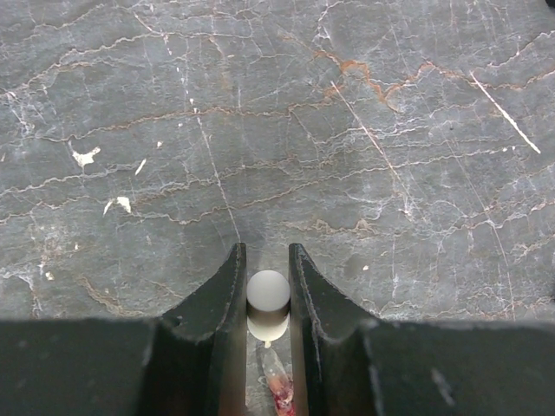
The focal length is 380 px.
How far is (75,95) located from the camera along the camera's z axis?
0.157m

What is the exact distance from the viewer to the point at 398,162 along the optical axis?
20.2 cm

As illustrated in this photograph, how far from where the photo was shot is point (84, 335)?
3.3 centimetres

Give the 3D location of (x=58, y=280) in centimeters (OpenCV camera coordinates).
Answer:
(-9.2, 3.0, 15.5)

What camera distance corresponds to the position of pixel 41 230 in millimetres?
153

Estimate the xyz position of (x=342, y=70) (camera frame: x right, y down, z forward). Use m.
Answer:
(0.034, -0.071, 0.193)

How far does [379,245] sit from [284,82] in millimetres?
97

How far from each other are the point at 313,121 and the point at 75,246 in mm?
123

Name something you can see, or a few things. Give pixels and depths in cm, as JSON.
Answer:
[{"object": "round white cap", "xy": [268, 295], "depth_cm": 12.5}]

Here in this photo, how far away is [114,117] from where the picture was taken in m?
0.162

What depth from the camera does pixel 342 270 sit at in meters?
0.192

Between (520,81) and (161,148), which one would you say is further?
(520,81)

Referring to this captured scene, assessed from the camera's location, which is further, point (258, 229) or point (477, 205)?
point (477, 205)

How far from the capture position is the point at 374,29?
0.652ft

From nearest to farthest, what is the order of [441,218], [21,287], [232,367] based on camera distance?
[232,367] < [21,287] < [441,218]

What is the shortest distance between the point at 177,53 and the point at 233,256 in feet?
0.334

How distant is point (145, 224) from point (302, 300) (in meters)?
0.100

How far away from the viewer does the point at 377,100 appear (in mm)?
199
